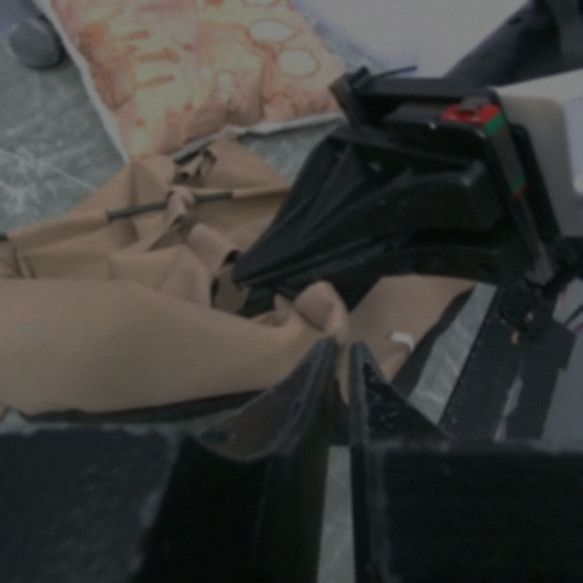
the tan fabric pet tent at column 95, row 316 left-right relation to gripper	left
